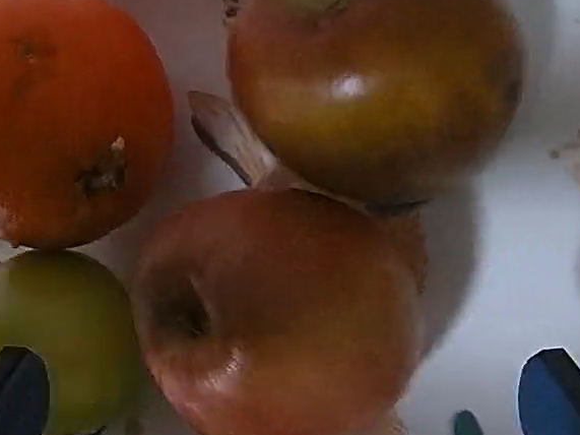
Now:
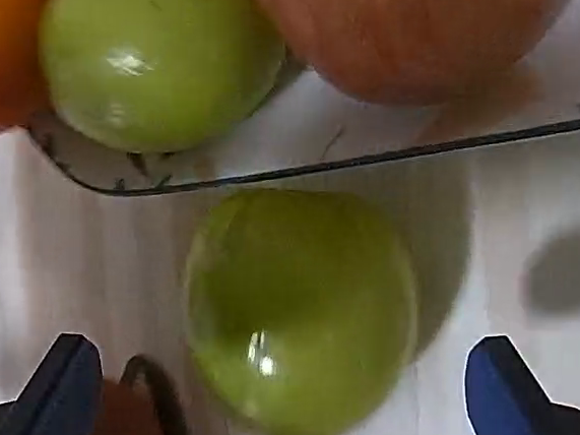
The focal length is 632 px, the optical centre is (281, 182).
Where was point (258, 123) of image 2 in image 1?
hidden
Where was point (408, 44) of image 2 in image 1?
out of view
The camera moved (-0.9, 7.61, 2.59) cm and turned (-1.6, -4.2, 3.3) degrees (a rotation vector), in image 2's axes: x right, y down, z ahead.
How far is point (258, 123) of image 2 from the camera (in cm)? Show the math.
Match in image 1: hidden, so can't triangulate
Depth by eye: about 16.1 cm
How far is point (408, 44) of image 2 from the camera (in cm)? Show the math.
Match in image 1: out of view, so can't triangulate
Depth by eye: about 10.4 cm
